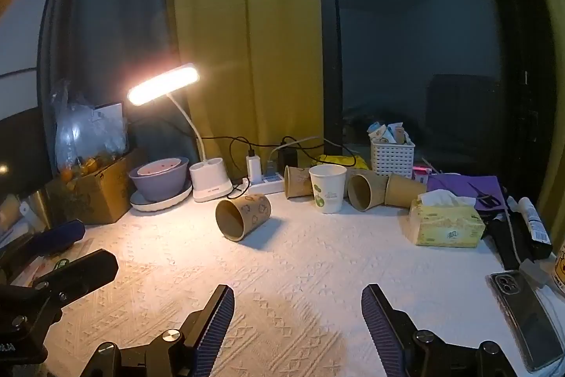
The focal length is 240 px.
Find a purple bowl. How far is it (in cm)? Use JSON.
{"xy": [160, 186], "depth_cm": 49.2}
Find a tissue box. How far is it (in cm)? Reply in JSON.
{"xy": [441, 226], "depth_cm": 32.5}
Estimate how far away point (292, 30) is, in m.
0.403
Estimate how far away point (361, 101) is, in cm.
58.5
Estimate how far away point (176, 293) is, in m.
0.292
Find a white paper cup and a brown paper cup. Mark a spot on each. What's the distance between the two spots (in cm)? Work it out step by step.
White paper cup: at (328, 177), depth ≈ 42.2 cm
Brown paper cup: at (249, 216), depth ≈ 38.5 cm
Offset in the image plane ≈ 14.9 cm
Depth offset = 42.2 - 38.5 = 3.7 cm
Straight-line distance = √(offset in the image plane² + depth offset²) = √(14.9² + 3.7²) = 15.4 cm
